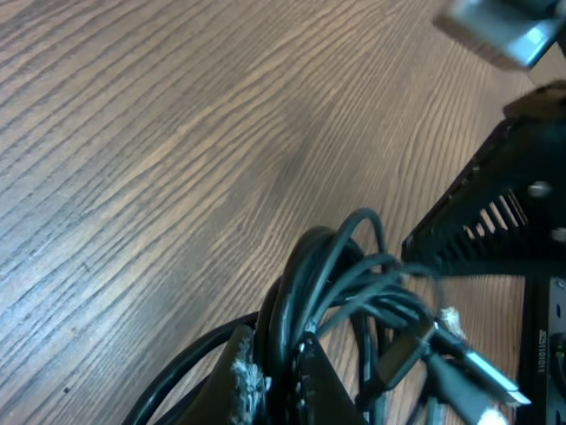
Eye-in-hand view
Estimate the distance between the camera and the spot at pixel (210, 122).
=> 0.280 m
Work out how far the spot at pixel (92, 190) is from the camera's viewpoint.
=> 0.217 m
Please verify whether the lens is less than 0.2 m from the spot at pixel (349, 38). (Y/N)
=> N
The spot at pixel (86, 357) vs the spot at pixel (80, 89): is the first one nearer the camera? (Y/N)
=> Y
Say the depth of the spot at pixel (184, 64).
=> 0.287 m
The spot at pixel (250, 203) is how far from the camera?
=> 0.271 m
